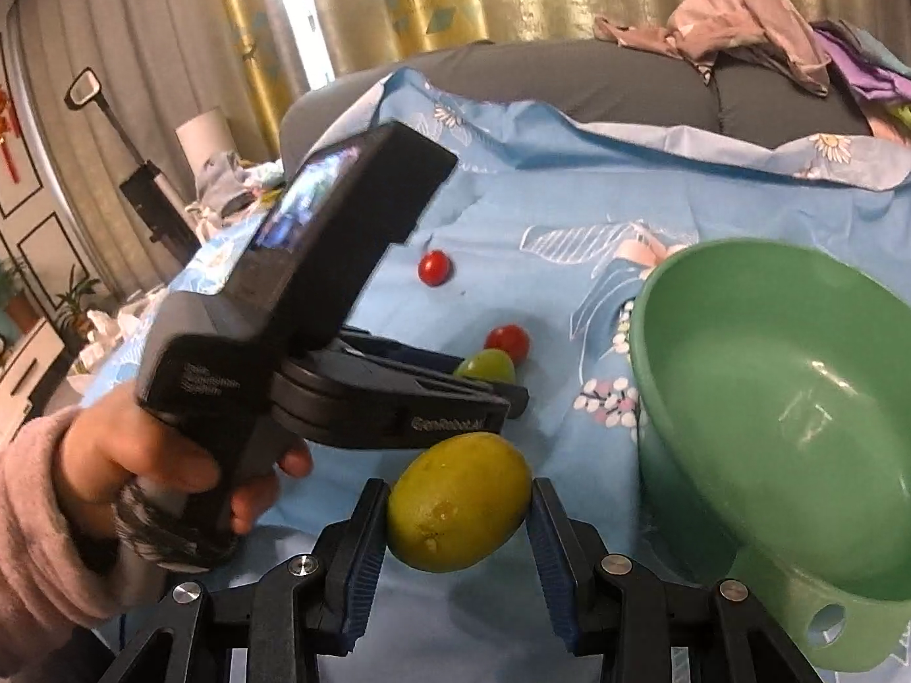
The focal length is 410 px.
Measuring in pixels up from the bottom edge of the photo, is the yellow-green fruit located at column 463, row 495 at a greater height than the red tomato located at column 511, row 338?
No
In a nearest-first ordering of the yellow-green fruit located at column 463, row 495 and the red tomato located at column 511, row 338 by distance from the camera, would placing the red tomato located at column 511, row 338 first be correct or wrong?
Wrong
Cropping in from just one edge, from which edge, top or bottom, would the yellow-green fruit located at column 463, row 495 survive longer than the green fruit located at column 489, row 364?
Top
